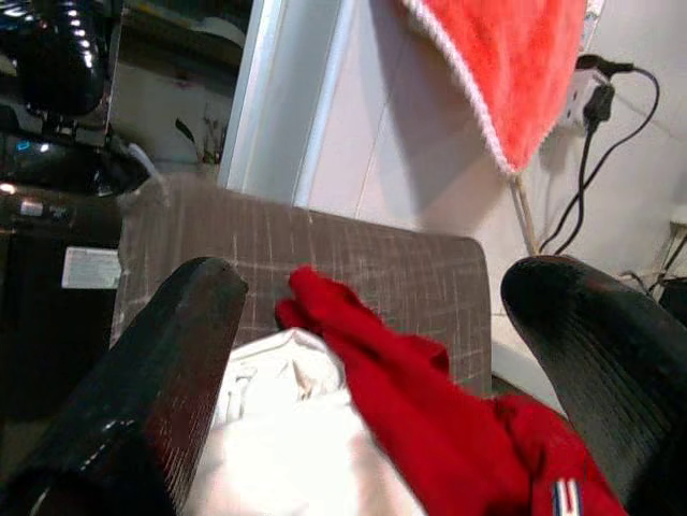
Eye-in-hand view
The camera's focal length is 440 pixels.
**Question:** Can you see whether the point at (454, 47) or the point at (560, 274) is farther from the camera? Answer in a sentence.
**Answer:** Depth comparison of the point at (454, 47) and the point at (560, 274): the farther is the point at (454, 47).

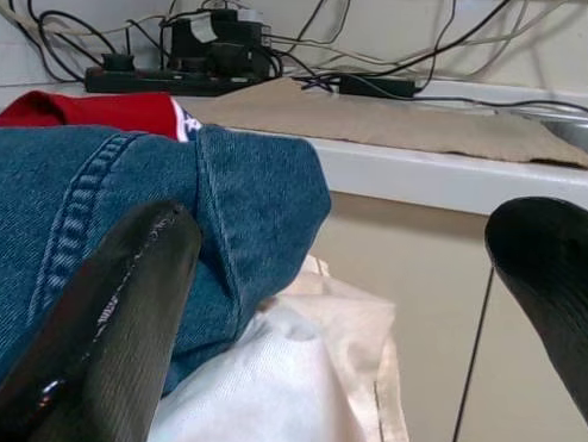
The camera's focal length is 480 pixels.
**Question:** Can you see whether the point at (554, 61) or the point at (244, 330) is farther from the camera? Answer in a sentence.
**Answer:** Depth comparison of the point at (554, 61) and the point at (244, 330): the farther is the point at (554, 61).

